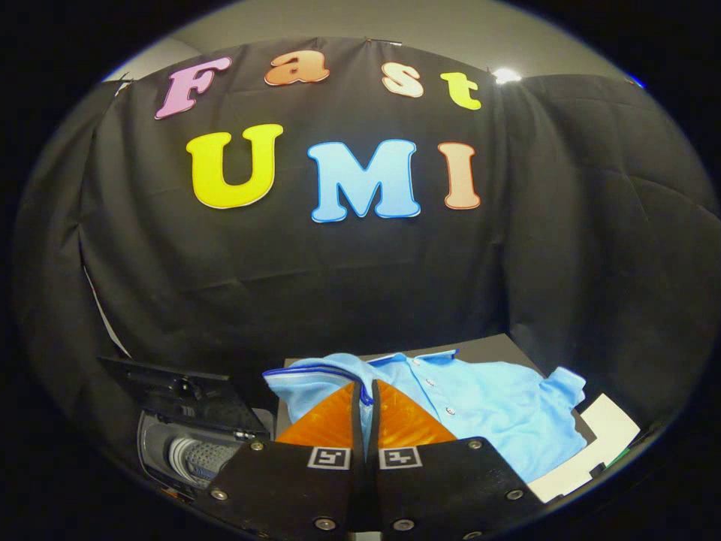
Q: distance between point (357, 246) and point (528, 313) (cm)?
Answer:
About 77 cm
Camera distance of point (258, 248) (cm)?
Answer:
About 76 cm
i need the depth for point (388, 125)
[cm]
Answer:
About 72 cm
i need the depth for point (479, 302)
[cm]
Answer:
About 102 cm
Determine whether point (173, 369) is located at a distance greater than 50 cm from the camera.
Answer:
No
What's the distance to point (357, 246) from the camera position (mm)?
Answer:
About 832 mm
